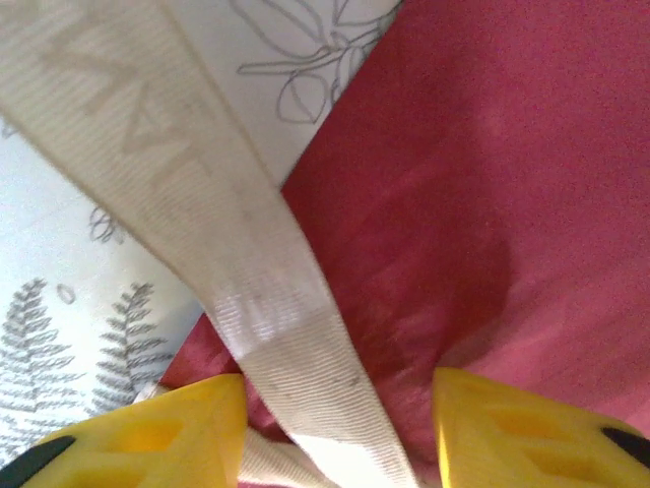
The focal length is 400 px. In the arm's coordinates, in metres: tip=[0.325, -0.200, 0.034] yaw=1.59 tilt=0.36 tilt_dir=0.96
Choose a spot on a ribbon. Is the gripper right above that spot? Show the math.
Ribbon: at (204, 203)
Going straight down, the gripper lands at: (336, 389)
Gap right in the picture ≈ -0.020 m
Gap up in the picture ≈ 0.046 m
Picture right, in the arm's axes = (cos(yaw), sin(yaw)) = (cos(1.59), sin(1.59)) = (-0.019, 1.000)
Picture up, in the arm's axes = (-sin(yaw), cos(yaw)) = (-1.000, -0.019)
Move = gap right × picture right + gap up × picture up = -0.020 × (-0.019, 1.000) + 0.046 × (-1.000, -0.019) = (-0.046, -0.021) m
Goal = tip + move = (0.325, -0.200) + (-0.046, -0.021) = (0.279, -0.221) m
Distance to move = √((-0.046)² + (-0.021)²) = 0.051 m
Lined up (within 0.02 m)? 0.051 ≥ 0.02, so no
